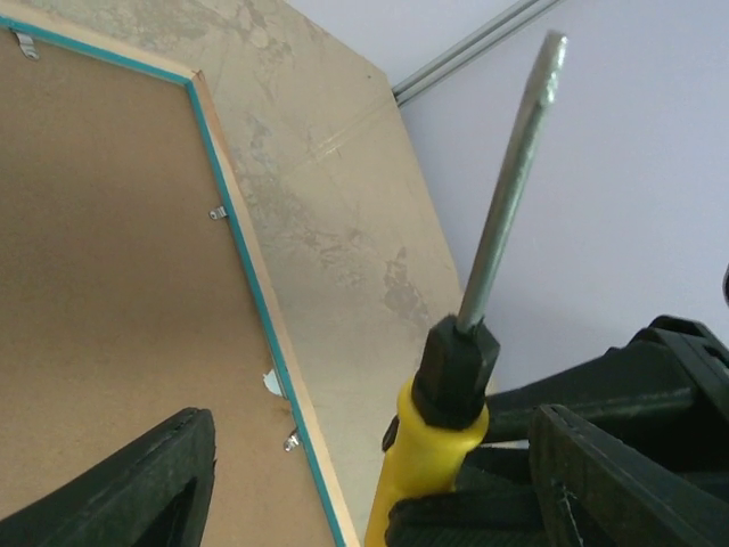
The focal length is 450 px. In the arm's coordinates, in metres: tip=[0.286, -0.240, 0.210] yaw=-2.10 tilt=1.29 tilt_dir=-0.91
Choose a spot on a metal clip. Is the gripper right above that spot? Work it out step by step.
Metal clip: pixel (26, 42)
Going straight down, the gripper lands at: (372, 432)
Error right in the picture ≈ -0.107 m
Error up in the picture ≈ 0.241 m
Picture right, in the arm's axes = (cos(yaw), sin(yaw)) = (cos(-2.10), sin(-2.10)) = (-0.505, -0.863)
Picture up, in the arm's axes = (-sin(yaw), cos(yaw)) = (0.863, -0.505)
Move = error right × picture right + error up × picture up = -0.107 × (-0.505, -0.863) + 0.241 × (0.863, -0.505) = (0.262, -0.029) m
New position = tip + move = (0.286, -0.240) + (0.262, -0.029) = (0.548, -0.269) m
Distance to move = √(0.262² + (-0.029)²) = 0.264 m
Lined up (within 0.02 m)? 0.264 ≥ 0.02, so no
